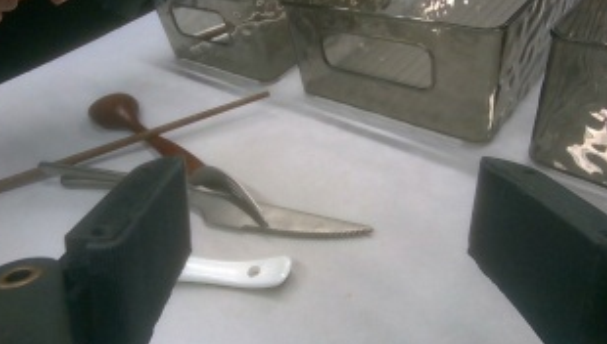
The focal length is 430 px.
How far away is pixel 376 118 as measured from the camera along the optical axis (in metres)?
0.299

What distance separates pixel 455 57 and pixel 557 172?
8.3 centimetres

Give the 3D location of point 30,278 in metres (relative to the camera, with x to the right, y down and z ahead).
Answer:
(-0.040, 0.016, 0.062)

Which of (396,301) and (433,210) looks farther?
(433,210)

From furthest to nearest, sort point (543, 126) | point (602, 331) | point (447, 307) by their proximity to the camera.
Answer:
point (543, 126) > point (447, 307) > point (602, 331)

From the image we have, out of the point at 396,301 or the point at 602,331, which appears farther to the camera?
the point at 396,301

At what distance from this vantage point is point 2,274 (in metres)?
0.062

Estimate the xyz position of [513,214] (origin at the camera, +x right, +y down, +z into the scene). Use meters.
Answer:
(0.043, 0.009, 0.089)

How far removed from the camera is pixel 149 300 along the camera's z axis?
0.075 m

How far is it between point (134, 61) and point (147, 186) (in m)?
0.422

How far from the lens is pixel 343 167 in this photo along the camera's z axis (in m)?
0.270

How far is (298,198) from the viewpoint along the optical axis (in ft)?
0.844

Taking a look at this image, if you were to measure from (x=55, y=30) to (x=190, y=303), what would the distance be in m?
1.116

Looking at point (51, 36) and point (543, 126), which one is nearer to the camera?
point (543, 126)

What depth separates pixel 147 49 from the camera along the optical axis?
1.545 feet

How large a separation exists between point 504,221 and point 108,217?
7.9 cm

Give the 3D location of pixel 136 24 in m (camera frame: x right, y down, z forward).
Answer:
(-0.218, -0.193, 0.538)

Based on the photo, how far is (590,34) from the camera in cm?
22.9

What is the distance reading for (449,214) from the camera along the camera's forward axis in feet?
0.748

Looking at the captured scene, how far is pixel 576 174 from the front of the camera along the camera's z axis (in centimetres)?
22.5

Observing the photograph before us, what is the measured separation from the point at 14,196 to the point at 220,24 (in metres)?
0.209

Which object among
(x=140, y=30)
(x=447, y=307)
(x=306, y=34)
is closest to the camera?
(x=447, y=307)

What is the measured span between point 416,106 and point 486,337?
0.471ft
